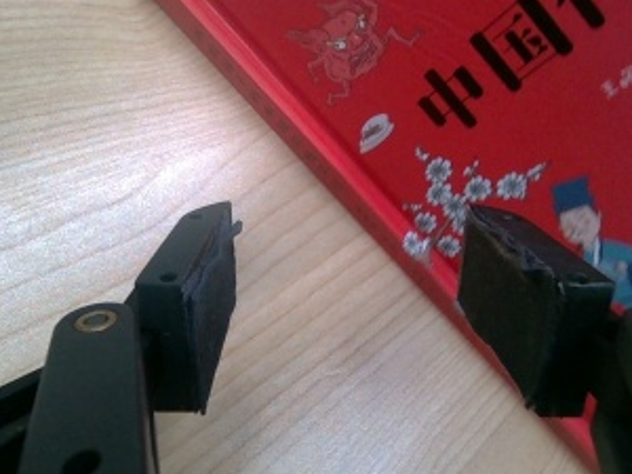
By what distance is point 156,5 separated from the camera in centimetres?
13.3

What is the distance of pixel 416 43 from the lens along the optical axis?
0.127 meters

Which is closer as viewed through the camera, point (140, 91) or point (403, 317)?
point (140, 91)

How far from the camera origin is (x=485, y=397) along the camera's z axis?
15.4cm

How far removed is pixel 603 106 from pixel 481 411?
0.324ft

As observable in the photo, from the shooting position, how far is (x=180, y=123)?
12.8 cm

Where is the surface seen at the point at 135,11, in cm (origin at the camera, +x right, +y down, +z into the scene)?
(-5.2, -6.5, 12.9)

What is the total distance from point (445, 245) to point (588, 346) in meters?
0.079

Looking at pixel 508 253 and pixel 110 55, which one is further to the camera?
pixel 110 55

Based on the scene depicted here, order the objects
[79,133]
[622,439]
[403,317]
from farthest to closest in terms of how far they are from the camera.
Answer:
[403,317]
[79,133]
[622,439]

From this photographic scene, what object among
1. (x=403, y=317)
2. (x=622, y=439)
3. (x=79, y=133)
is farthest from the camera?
(x=403, y=317)

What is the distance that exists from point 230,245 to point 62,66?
0.070m

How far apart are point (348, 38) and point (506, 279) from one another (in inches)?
3.35

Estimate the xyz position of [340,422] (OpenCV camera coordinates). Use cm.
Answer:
(0.7, 5.2, 12.8)

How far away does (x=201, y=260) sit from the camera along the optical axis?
0.077 metres

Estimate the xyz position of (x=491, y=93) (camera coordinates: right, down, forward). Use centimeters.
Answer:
(4.9, -4.0, 12.7)

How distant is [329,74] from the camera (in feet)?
0.447

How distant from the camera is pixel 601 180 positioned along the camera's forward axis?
0.129m

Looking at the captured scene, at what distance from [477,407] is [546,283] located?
96mm

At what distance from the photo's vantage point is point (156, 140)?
12.3 centimetres

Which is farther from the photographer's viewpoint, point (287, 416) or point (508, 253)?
point (287, 416)

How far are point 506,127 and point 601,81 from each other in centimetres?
2.5

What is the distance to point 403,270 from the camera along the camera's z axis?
151 millimetres
